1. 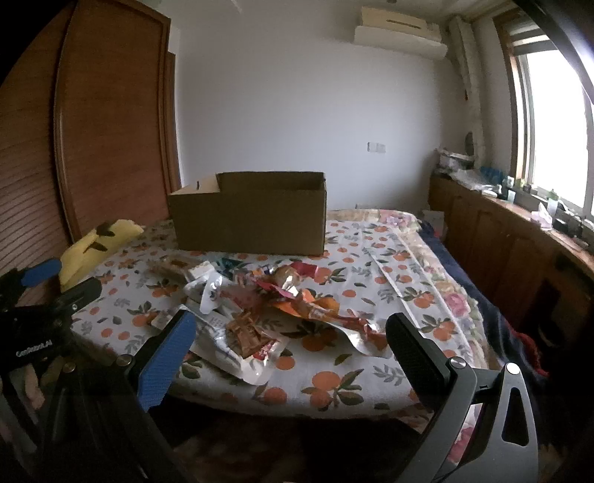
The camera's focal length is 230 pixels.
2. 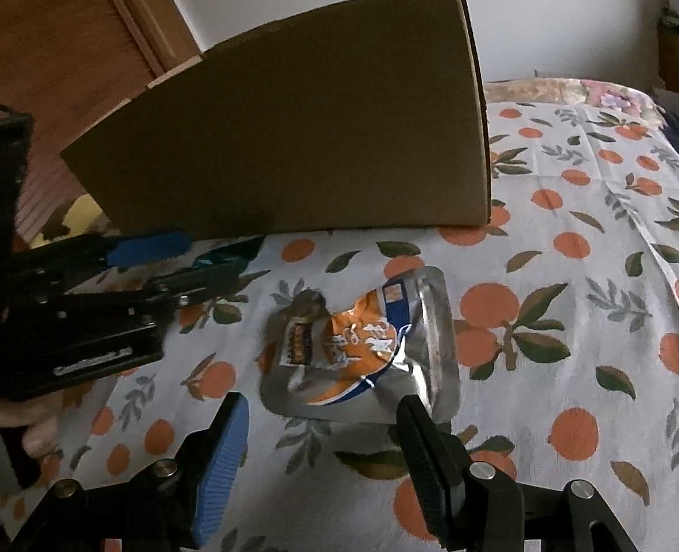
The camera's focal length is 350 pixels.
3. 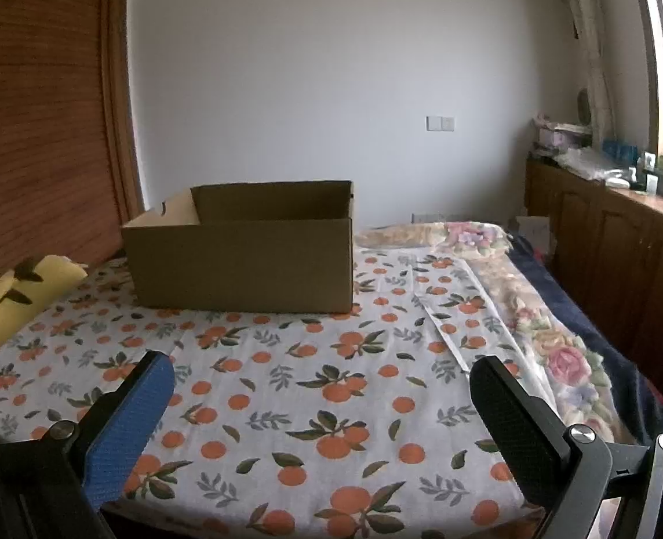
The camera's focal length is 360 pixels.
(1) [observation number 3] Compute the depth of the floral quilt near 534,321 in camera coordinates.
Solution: 0.807 m
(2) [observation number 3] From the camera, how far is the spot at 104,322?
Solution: 0.427 m
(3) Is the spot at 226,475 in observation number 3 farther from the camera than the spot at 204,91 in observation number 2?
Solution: Yes
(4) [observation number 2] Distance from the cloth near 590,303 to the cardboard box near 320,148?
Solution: 0.151 m
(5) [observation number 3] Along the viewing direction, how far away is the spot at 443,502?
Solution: 0.205 m
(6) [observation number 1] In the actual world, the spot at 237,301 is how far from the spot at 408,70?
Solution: 2.420 m
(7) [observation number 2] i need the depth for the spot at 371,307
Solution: 0.151 m
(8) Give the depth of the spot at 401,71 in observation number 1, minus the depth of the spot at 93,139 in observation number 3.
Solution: 0.495 m
